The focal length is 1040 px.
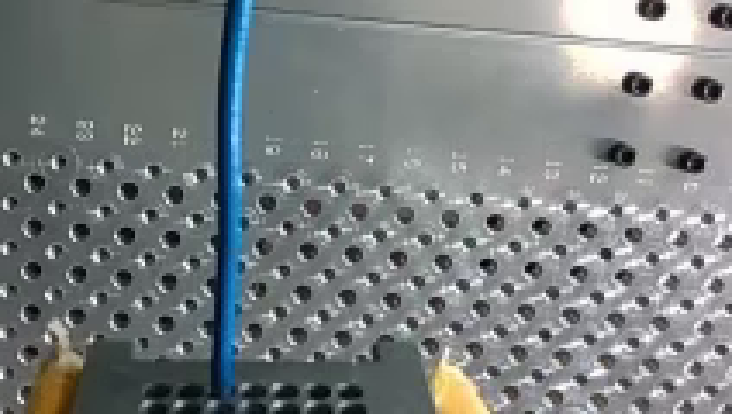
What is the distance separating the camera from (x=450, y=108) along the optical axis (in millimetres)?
446

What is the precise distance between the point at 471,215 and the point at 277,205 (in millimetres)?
84

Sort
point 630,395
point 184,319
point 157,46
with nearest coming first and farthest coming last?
point 157,46
point 184,319
point 630,395

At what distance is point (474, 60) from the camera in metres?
0.44

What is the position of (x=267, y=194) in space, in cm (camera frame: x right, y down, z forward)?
(-4.2, -0.5, 44.5)

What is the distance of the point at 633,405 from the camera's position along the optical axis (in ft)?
1.63

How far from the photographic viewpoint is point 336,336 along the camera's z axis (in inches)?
18.41

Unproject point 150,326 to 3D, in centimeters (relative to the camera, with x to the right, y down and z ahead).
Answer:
(-9.6, 5.3, 45.5)

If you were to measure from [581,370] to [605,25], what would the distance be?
0.15 metres

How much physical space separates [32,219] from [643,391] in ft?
0.94

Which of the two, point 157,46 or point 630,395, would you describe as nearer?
point 157,46

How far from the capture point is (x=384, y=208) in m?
0.45

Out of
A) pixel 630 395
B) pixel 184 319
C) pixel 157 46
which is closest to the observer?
pixel 157 46

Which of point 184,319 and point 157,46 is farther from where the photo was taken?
point 184,319

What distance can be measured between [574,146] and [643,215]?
1.76 inches

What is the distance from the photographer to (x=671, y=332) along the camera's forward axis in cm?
48.6

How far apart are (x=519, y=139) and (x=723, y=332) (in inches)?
5.20

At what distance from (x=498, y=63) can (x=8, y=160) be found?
20.9 cm

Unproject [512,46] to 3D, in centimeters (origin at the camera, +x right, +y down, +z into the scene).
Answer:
(6.0, -6.6, 44.2)

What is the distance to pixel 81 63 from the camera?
421mm

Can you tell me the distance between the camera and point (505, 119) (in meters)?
0.45

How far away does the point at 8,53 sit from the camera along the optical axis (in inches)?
16.36
